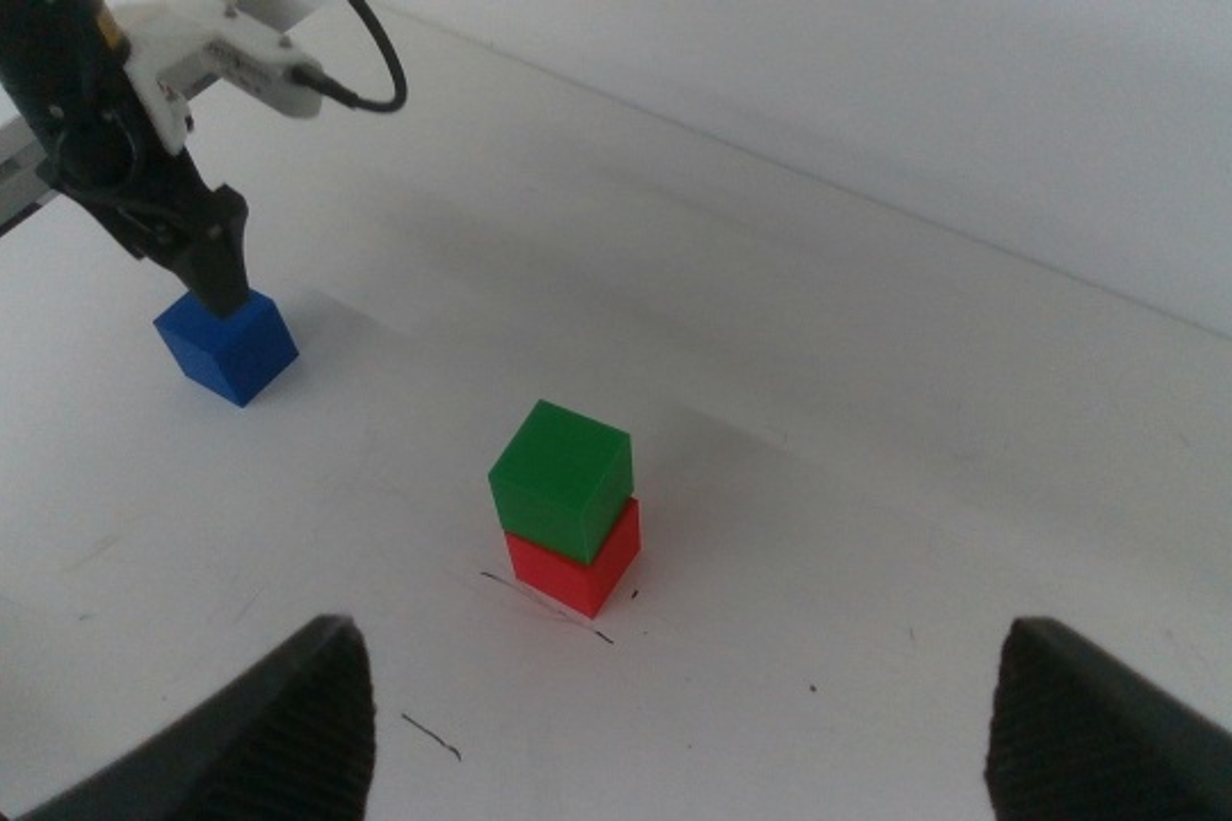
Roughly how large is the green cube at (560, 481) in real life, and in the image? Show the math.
Real span ≈ 6.7 cm
Endpoints: (536, 541), (588, 417)
Span in the image = √((588 − 536)² + (541 − 417)²) = 134 px
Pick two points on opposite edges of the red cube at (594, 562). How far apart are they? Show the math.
Real span ≈ 6.2 cm
Endpoints: (525, 583), (636, 550)
Span in the image = √((636 − 525)² + (583 − 550)²) = 116 px
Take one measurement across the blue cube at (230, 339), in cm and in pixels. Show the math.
Real span ≈ 6.7 cm
Endpoints: (189, 295), (268, 380)
Span in the image = √((268 − 189)² + (380 − 295)²) = 116 px
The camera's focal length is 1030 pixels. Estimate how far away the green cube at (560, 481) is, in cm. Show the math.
Distance from the camera = focal length × real span ÷ span in the image = 1030 × 6.7 ÷ 134 = 51.5 cm
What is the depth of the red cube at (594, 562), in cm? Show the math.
Distance from the camera = focal length × real span ÷ span in the image = 1030 × 6.2 ÷ 116 = 55.1 cm
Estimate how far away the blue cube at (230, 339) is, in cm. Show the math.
Distance from the camera = focal length × real span ÷ span in the image = 1030 × 6.7 ÷ 116 = 59.5 cm
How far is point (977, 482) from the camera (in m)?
0.580
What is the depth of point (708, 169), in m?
0.751
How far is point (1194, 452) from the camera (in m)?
0.587
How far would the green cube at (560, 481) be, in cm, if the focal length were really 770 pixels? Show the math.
Distance from the camera = focal length × real span ÷ span in the image = 770 × 6.7 ÷ 134 = 38.5 cm
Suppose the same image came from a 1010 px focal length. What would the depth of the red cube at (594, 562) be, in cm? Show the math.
Distance from the camera = focal length × real span ÷ span in the image = 1010 × 6.2 ÷ 116 = 54.0 cm
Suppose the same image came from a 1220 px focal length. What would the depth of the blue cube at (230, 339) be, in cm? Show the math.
Distance from the camera = focal length × real span ÷ span in the image = 1220 × 6.7 ÷ 116 = 70.5 cm
